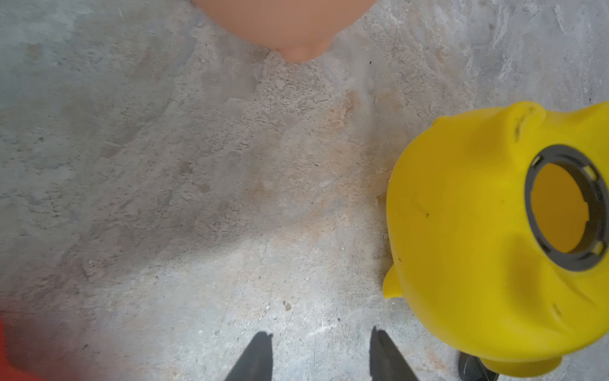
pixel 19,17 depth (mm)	128
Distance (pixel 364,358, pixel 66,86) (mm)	213
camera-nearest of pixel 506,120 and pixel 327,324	pixel 506,120
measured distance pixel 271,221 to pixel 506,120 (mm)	121
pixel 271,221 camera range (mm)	162
